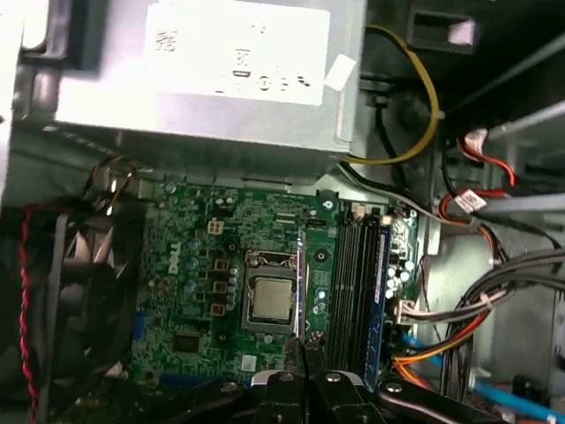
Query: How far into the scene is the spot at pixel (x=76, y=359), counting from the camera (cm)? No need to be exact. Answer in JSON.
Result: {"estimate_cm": 18}
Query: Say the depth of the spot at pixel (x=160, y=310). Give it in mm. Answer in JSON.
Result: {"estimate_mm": 289}
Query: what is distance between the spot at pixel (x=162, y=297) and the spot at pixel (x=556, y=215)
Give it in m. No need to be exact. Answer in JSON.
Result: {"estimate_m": 0.31}
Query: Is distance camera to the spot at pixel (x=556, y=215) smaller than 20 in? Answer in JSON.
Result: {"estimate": true}
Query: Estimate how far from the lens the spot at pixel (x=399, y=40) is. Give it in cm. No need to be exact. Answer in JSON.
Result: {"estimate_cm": 22}
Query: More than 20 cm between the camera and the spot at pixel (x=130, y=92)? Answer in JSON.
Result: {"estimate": false}
